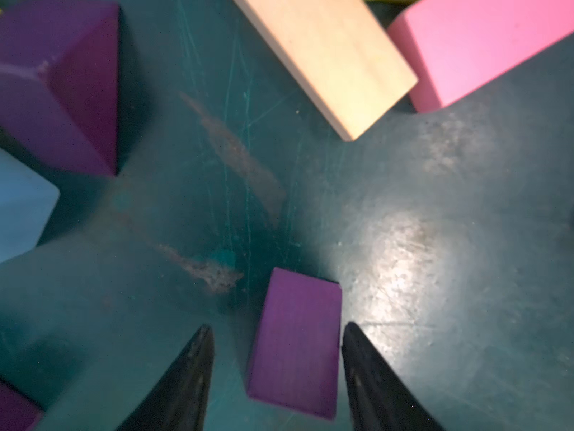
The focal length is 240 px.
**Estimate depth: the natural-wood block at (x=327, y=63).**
2.8 in.

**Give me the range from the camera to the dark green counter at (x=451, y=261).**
4.0 in.

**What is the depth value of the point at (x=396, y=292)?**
4.1 in.

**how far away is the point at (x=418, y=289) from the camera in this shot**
4.0 in.

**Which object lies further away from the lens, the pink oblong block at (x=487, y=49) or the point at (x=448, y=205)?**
The point at (x=448, y=205).

